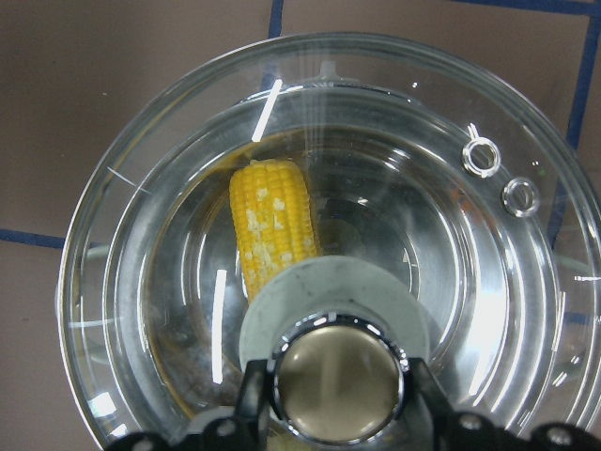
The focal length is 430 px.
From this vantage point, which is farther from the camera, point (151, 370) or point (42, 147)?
point (42, 147)

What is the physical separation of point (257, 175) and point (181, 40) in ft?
0.548

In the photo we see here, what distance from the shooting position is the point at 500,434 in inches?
4.29

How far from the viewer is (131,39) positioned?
35.3 cm

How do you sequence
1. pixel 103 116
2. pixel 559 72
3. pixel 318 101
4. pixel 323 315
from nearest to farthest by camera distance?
pixel 323 315
pixel 318 101
pixel 559 72
pixel 103 116

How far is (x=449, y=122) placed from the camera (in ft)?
0.655

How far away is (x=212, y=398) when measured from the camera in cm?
24.6

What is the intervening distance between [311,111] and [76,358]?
0.514 ft

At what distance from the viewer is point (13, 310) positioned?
38.6cm

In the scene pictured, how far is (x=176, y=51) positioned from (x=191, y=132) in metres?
0.186

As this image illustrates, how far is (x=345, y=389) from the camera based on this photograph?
0.432ft

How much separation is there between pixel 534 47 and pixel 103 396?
1.210 ft

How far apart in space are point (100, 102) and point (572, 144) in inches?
15.03

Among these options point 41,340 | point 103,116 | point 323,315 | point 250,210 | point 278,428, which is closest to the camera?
point 323,315

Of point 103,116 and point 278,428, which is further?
point 103,116

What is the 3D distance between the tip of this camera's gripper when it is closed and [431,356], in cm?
14.4

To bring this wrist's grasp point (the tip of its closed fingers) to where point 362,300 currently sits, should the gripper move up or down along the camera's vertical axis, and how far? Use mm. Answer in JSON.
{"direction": "up", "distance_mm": 33}

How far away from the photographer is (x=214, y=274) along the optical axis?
0.936ft

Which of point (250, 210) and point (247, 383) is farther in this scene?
point (250, 210)

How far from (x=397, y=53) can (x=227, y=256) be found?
0.539 ft

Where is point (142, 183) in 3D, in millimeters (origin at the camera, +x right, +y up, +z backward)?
(-76, 18, -201)

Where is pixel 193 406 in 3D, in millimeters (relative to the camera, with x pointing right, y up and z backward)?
(-61, -100, -235)

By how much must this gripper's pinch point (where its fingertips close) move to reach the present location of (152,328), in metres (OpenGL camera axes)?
(-0.092, 0.004, -0.070)

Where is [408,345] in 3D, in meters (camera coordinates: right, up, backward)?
(0.036, -0.044, -0.155)

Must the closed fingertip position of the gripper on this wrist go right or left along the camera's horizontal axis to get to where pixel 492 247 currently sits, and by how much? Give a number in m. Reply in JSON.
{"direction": "right", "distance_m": 0.088}

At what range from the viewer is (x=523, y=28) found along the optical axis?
13.04 inches

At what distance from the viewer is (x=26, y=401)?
0.394m
